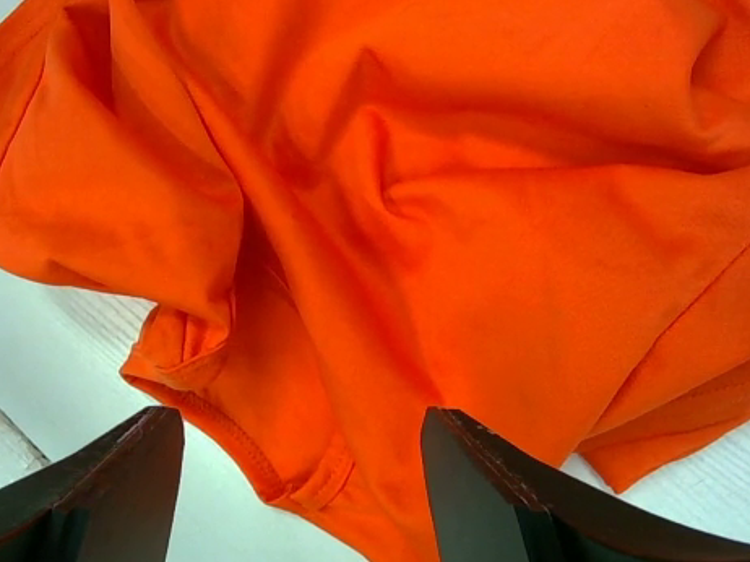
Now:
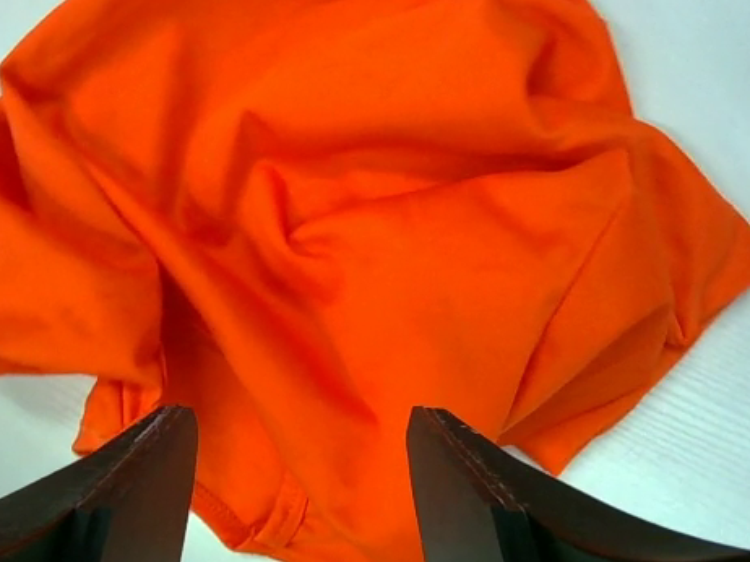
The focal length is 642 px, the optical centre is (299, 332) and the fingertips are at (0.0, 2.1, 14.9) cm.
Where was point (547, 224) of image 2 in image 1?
[680, 231]
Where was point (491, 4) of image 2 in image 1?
out of view
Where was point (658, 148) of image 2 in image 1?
out of view
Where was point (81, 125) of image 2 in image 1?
[185, 33]
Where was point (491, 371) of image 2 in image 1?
[585, 375]
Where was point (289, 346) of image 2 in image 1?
[364, 308]
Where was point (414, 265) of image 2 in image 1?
[520, 248]
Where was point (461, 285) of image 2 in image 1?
[570, 279]
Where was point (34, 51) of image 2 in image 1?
out of view
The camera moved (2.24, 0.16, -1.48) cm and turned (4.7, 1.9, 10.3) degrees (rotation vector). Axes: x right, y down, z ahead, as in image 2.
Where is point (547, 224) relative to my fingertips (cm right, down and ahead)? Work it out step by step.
In image 1: (680, 231)
Lens distortion: small
With the camera's turn undone = (680, 231) rotated by (-4.7, -1.9, -10.3) degrees = (628, 223)
Shift in x = 628 - 547 = 81 px
Pixels from centre = 628 - 299 = 329 px
Depth = (focal length · move right - pixels from centre · move ahead) / shift = (642 · 2.24 - 329 · (-1.48)) / 81 = (1438.08 - (-486.92)) / 81 = 1925 / 81 = 23.8 cm
Right of the camera = (x - centre x) · depth / focal length = (547 - 299) · 23.8 / 642 = 9.2 cm
Down from the camera = (y - centre y) · depth / focal length = (224 - 332) · 23.8 / 642 = -4.0 cm
Offset = (right, down, depth) - fingertips = (9.2, -4.0, 23.8) - (0.0, 2.1, 14.9) = (9.2, -6.1, 8.9) cm
Between the fingers? no
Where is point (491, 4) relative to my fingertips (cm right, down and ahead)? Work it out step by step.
In image 1: out of view, so can't triangulate
Depth by eye ≈ 24.5 cm
Right of the camera ≈ 7.4 cm
Down from the camera ≈ -12.7 cm
Offset = (right, down, depth) - fingertips = (7.4, -12.7, 24.5) - (0.0, 2.1, 14.9) = (7.4, -14.8, 9.6) cm
Between the fingers? no
